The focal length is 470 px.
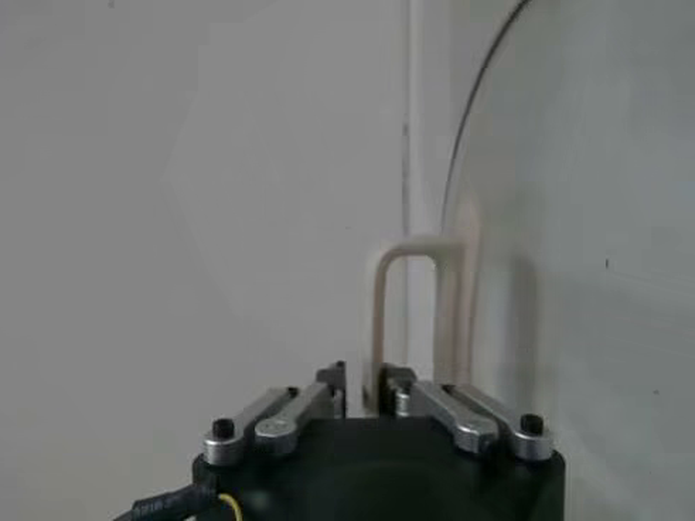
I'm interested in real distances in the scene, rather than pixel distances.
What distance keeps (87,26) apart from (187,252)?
0.260 m

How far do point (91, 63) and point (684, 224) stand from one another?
557 mm

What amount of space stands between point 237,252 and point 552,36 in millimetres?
412

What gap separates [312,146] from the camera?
514mm

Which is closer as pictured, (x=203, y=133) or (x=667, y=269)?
(x=667, y=269)

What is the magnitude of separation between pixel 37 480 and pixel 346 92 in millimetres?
595

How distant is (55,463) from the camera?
55.6cm

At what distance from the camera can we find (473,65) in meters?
0.282

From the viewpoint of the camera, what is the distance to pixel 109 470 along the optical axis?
1.837 ft

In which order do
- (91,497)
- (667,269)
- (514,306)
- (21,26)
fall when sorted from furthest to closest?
(91,497) → (21,26) → (514,306) → (667,269)

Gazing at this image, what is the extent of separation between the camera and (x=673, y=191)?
0.400 ft

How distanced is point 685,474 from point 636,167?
83mm

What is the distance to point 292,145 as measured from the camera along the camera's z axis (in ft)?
1.683

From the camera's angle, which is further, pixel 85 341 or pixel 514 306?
pixel 85 341

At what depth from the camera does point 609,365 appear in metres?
0.150

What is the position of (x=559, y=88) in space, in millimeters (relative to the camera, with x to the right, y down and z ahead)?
(79, -64, 175)

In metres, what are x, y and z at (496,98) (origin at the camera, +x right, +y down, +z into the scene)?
(0.075, -0.082, 0.237)

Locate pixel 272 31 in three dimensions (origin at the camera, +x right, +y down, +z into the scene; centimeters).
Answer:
(-8.1, -24.4, 49.5)

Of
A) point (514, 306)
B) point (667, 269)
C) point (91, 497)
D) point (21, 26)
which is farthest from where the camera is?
point (91, 497)

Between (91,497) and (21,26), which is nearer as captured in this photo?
(21,26)

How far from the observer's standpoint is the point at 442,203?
1.208 ft

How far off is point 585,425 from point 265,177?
1.384 ft

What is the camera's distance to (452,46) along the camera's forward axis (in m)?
0.327
